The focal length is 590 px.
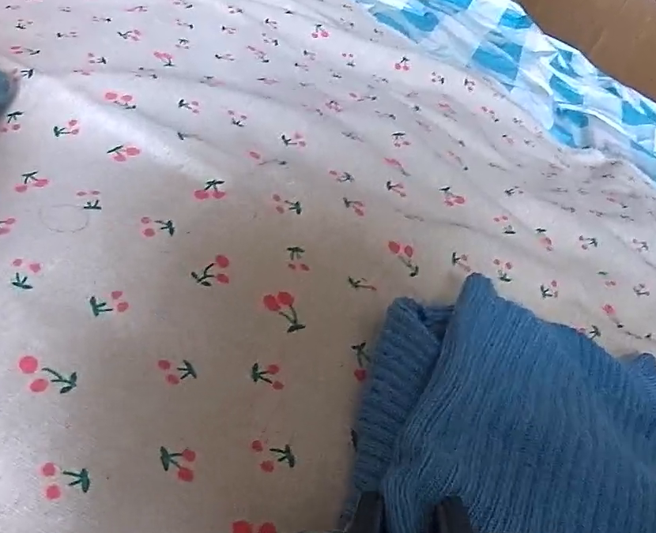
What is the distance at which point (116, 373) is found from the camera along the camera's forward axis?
0.168 metres

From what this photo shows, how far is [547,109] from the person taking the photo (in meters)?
0.584

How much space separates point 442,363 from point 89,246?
0.132 meters

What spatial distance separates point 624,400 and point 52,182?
0.866 feet

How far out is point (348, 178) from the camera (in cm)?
30.0

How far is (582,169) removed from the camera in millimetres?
501

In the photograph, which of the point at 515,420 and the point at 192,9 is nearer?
the point at 515,420

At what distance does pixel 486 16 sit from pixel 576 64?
0.694ft

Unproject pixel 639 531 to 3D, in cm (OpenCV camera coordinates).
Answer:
(10.5, 8.8, 16.4)

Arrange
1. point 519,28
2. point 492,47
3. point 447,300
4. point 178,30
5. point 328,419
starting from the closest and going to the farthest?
1. point 328,419
2. point 447,300
3. point 178,30
4. point 492,47
5. point 519,28

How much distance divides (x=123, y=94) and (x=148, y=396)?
0.172 m

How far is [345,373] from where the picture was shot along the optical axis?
20.6cm

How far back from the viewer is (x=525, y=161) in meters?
0.460

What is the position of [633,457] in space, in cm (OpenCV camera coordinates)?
(11.9, 7.2, 19.9)

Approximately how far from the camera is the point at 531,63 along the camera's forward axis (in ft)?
2.384

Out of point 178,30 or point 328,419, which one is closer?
point 328,419

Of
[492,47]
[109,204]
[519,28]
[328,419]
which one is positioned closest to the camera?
[328,419]

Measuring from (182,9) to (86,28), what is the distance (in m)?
0.092

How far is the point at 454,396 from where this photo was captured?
0.618ft

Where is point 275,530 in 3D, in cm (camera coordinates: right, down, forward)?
(-1.6, 7.2, 15.1)

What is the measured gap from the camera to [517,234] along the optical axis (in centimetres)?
32.6

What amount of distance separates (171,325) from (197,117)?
13.3 cm

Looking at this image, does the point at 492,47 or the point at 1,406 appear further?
the point at 492,47
